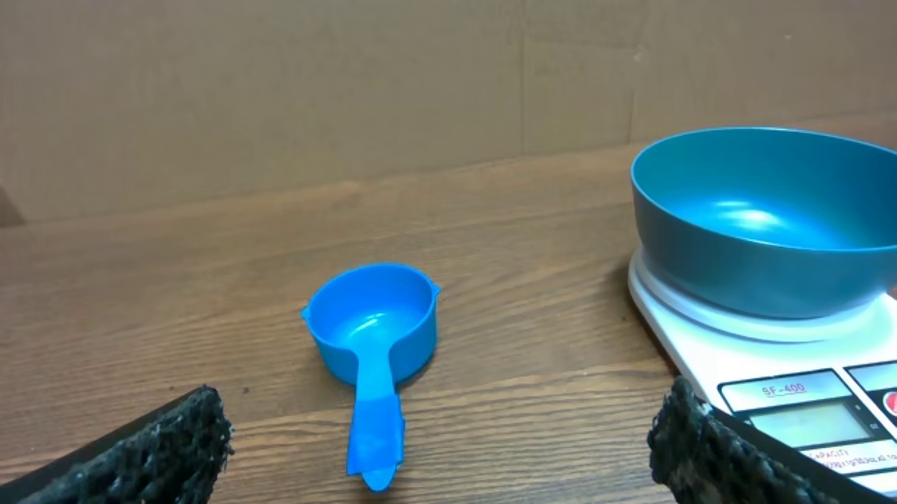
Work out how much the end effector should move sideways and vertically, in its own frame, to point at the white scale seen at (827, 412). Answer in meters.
Right by 0.199 m, down by 0.107 m.
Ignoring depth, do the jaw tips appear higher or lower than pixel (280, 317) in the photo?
Lower.
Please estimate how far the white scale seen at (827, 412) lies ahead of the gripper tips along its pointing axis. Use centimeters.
Around 10.6 cm.
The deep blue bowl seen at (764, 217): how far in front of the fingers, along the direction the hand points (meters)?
Around 0.252 m.
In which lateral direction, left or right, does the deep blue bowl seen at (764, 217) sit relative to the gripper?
Right.
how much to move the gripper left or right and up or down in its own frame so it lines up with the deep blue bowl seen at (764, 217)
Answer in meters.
Right by 0.240 m, down by 0.055 m.
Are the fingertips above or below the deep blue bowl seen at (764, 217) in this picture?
Below.
